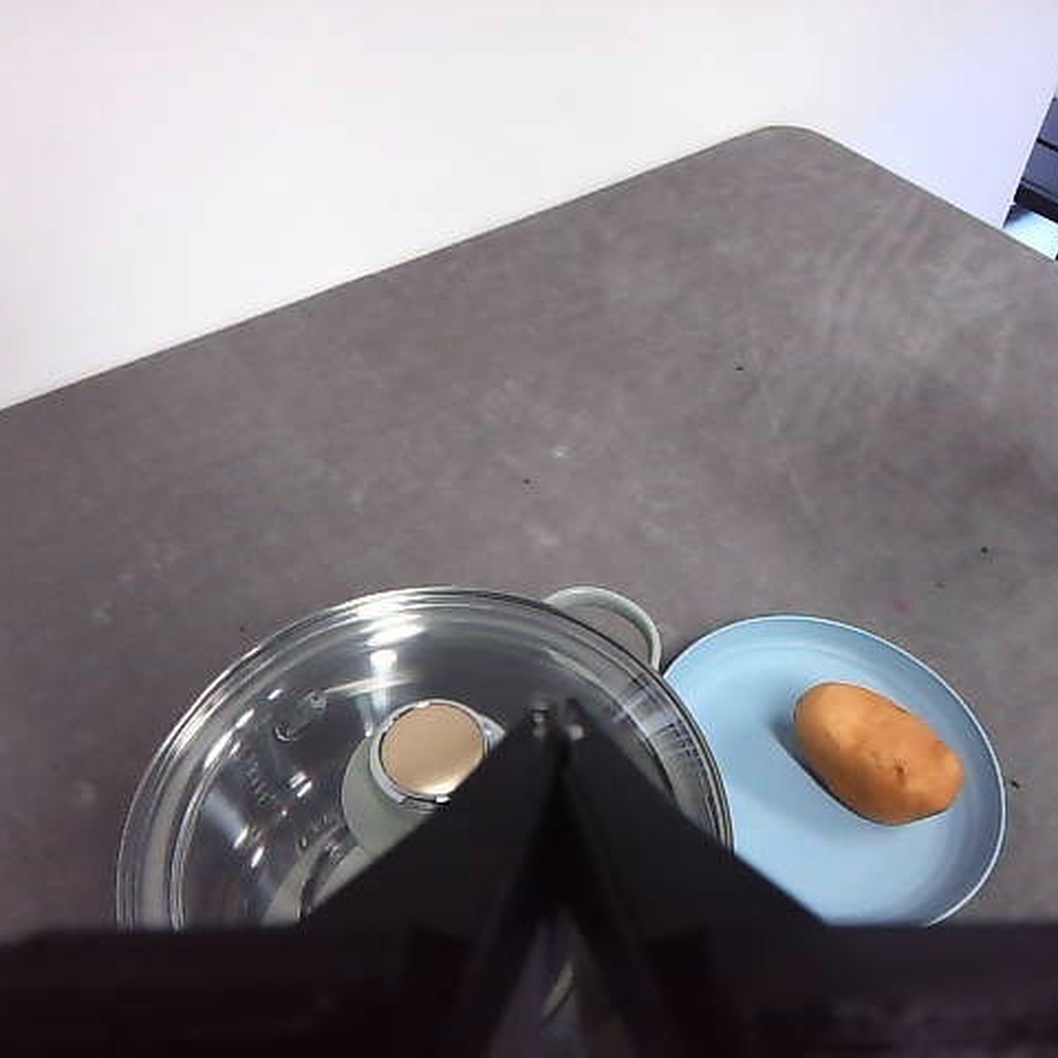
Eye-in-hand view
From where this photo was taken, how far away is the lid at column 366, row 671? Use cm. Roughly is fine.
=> 48 cm
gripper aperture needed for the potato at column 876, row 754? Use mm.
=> 59 mm
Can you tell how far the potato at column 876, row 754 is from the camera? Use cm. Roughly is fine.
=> 53 cm
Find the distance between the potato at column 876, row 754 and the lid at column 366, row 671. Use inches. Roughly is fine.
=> 11 in
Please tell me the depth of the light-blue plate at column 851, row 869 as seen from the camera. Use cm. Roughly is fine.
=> 54 cm
